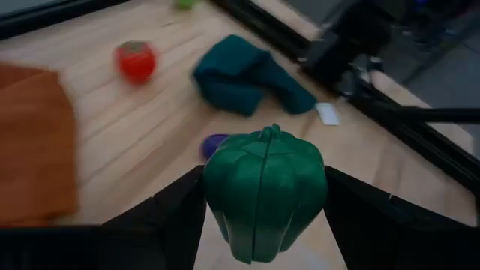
[request] The green toy pepper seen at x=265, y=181 is the goal: which vertical direction on screen gets the red tomato toy there?
[reply] down
[request] Would a finger opening of 11 centimeters be too small for the red tomato toy?
[reply] no
[request] Does the green toy pepper exceed the width that fits between gripper fingers opened to 2 centimeters?
[reply] yes
[request] To reach the green toy pepper, which way would the red tomato toy need to slide across the image, right or left?
[reply] right
[request] i need to know: does the green toy pepper go farther from the camera or closer to the camera when it's moved to the red tomato toy?
[reply] farther
